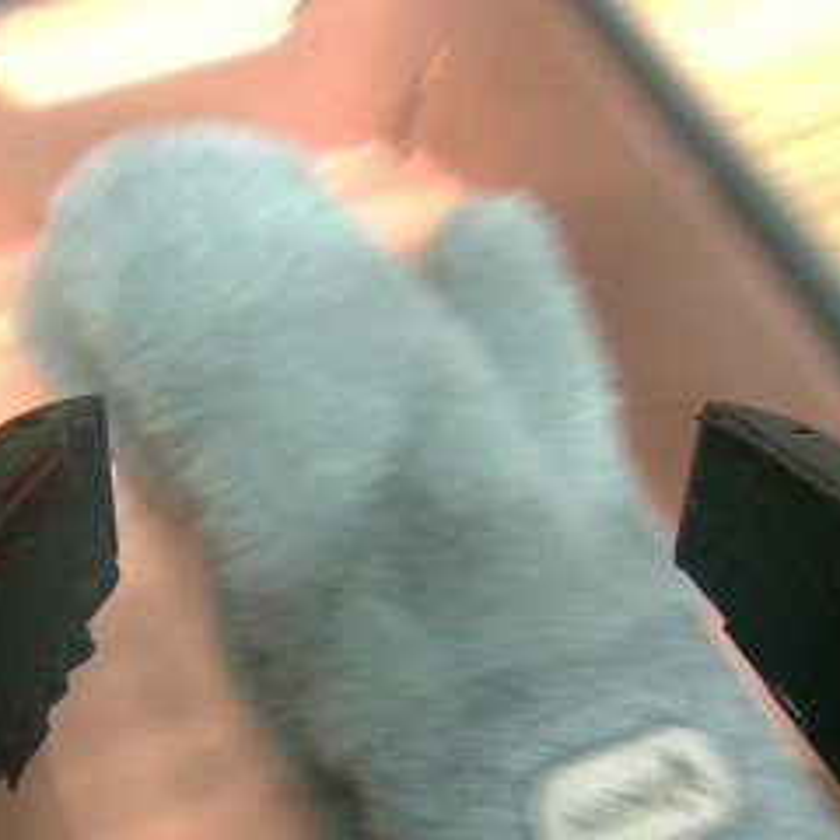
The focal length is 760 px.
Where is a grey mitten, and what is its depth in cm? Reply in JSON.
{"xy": [362, 407], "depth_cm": 15.4}
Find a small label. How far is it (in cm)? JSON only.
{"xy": [652, 789], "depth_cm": 12.9}
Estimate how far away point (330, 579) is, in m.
0.144
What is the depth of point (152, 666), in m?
0.187
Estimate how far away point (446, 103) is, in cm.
23.5
